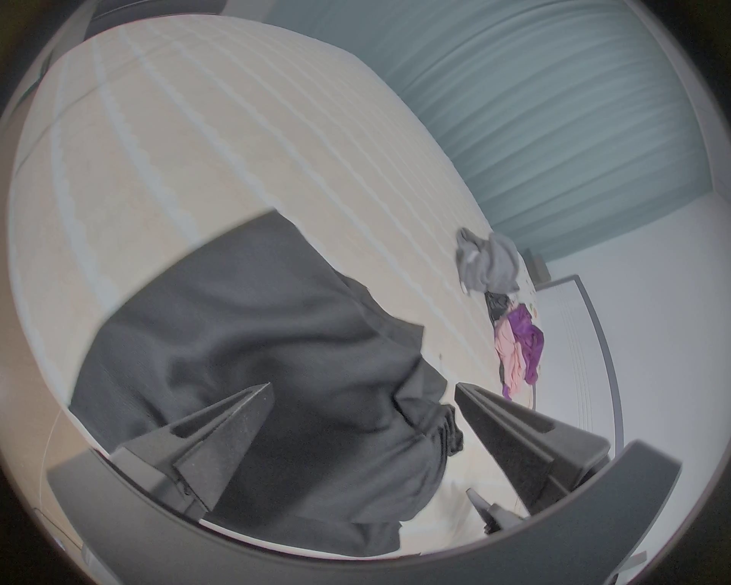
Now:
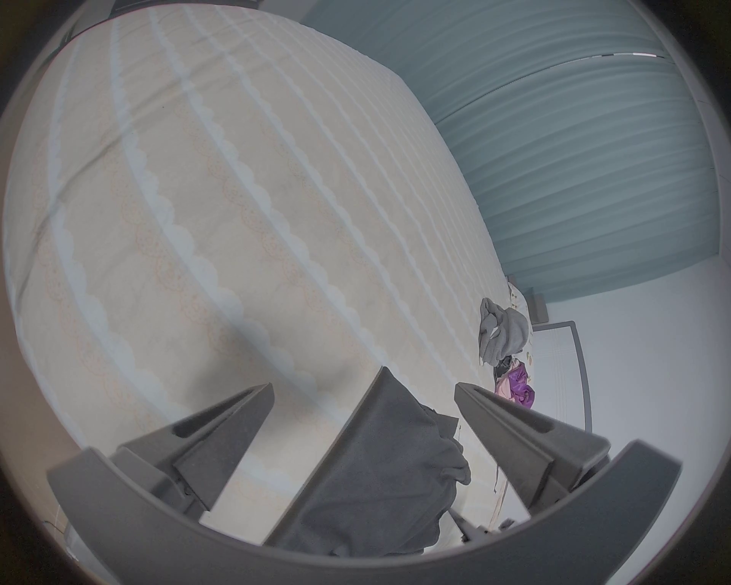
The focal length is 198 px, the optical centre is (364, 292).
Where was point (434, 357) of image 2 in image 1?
[373, 241]
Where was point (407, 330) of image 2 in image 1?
[320, 195]
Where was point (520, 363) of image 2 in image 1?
[520, 304]
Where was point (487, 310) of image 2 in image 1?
[464, 238]
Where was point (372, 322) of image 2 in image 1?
[262, 171]
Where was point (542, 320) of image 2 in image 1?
[544, 279]
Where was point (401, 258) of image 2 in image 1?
[317, 142]
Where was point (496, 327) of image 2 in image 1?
[476, 250]
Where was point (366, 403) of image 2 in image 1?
[233, 233]
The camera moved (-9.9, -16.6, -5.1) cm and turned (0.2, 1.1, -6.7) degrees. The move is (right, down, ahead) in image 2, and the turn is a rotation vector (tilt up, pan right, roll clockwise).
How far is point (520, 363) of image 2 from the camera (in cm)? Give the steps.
In image 1: (520, 304)
Lens distortion: too large to triangulate
Estimated depth ≈ 57.7 cm
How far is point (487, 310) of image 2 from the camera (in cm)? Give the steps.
In image 1: (464, 238)
Lens distortion: too large to triangulate
Estimated depth ≈ 54.6 cm
